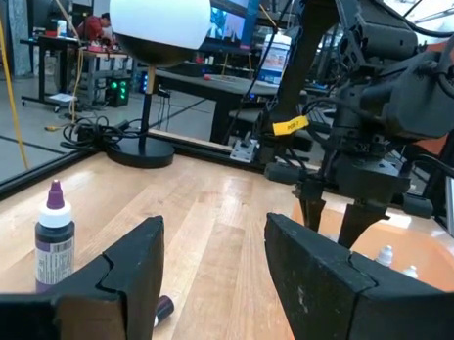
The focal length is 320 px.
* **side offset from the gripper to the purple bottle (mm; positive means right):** -123
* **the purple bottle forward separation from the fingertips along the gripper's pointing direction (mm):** 145
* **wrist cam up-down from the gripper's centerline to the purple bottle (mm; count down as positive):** 90
